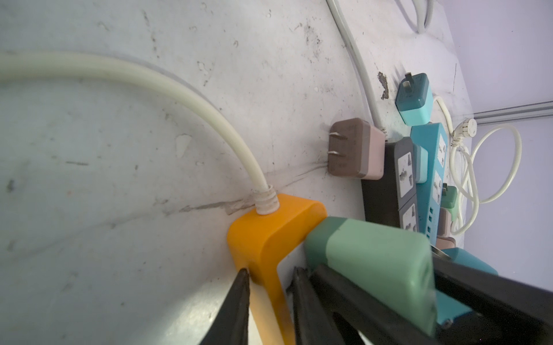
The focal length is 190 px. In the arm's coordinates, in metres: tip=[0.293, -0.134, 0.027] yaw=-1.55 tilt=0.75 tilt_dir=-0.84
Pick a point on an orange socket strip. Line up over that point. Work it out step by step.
Orange socket strip: pixel (263, 236)
Where the gripper would land: (270, 281)
Offset right in the picture ≈ -0.007 m
Offset up in the picture ≈ 0.022 m
Picture right, in the arm's axes = (cos(yaw), sin(yaw)) = (cos(-1.55), sin(-1.55)) = (0.021, -1.000)
Picture up, in the arm's axes = (-sin(yaw), cos(yaw)) = (1.000, 0.021)
Move = offset right × picture right + offset up × picture up = -0.007 × (0.021, -1.000) + 0.022 × (1.000, 0.021) = (0.022, 0.007) m
Target = tip + move = (0.293, -0.134) + (0.022, 0.007) = (0.315, -0.127) m
Length of the move = √(0.022² + 0.007²) = 0.023 m
Lined up to begin with (within 0.02 m)? 0.023 ≥ 0.02, so no
